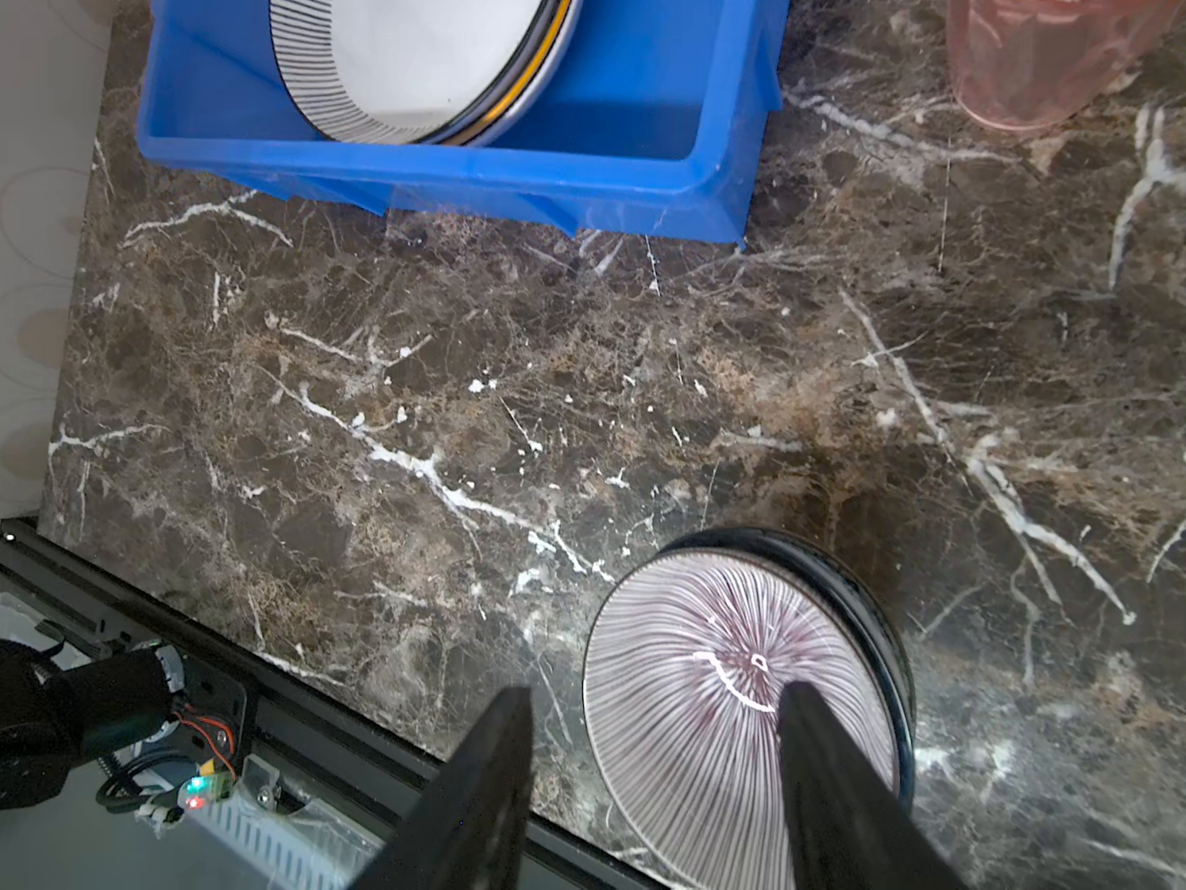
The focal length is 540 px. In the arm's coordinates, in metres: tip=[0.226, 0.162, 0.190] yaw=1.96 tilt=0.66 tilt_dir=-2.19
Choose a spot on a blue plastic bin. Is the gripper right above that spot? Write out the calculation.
Blue plastic bin: at (590, 179)
Spot straight below the gripper: (793, 546)
Error right in the picture ≈ -0.057 m
Error up in the picture ≈ 0.138 m
Picture right, in the arm's axes = (cos(yaw), sin(yaw)) = (cos(1.96), sin(1.96)) = (-0.379, 0.925)
Picture up, in the arm's axes = (-sin(yaw), cos(yaw)) = (-0.925, -0.379)
Move = error right * picture right + error up * picture up = -0.057 * (-0.379, 0.925) + 0.138 * (-0.925, -0.379) = (-0.106, -0.105) m
New position = tip + move = (0.226, 0.162) + (-0.106, -0.105) = (0.120, 0.057) m
Distance to move = sqrt((-0.106)^2 + (-0.105)^2) = 0.149 m
Lined up (within 0.02 m)? 0.149 >= 0.02, so no
